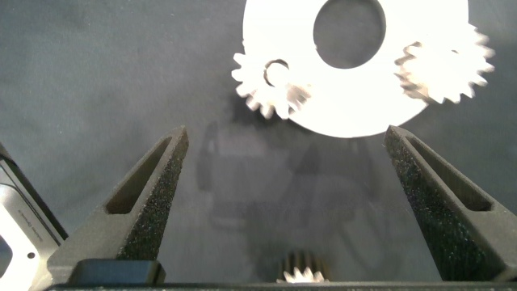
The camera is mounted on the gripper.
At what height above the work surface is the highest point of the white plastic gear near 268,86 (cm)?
around 1.5 cm
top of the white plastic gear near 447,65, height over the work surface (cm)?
around 3.9 cm
